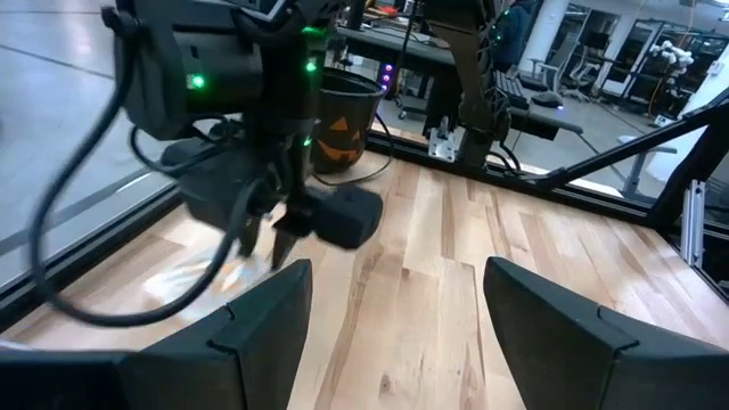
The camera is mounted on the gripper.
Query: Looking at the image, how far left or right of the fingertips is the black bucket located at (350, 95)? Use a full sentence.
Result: The TCP must translate sideways to align with the black bucket located at (350, 95), by 0.036 meters to the left.
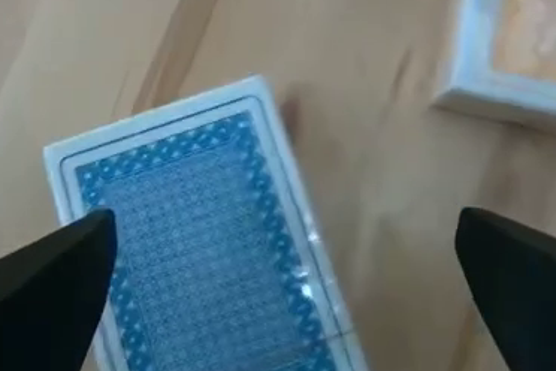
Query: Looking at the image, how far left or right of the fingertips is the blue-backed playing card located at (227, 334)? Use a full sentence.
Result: The TCP must translate sideways to align with the blue-backed playing card located at (227, 334), by 0.015 meters to the left.
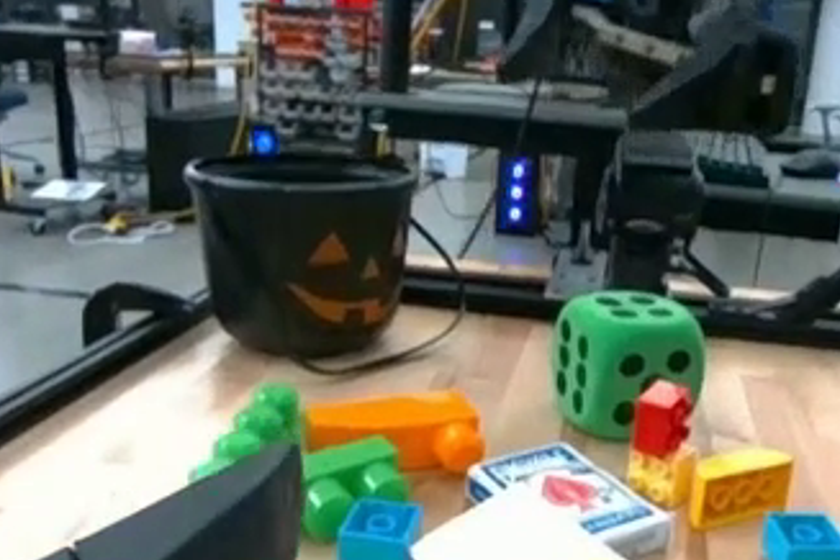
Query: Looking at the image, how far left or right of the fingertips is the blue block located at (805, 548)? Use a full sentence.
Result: The TCP must translate sideways to align with the blue block located at (805, 548), by 0.131 meters to the right.
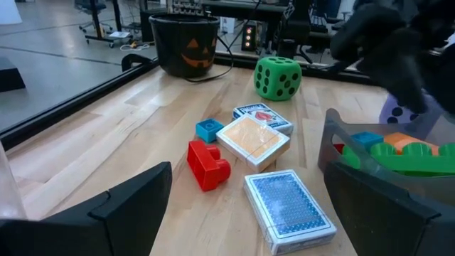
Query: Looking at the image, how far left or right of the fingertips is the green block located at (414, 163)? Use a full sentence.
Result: The TCP must translate sideways to align with the green block located at (414, 163), by 0.190 meters to the right.
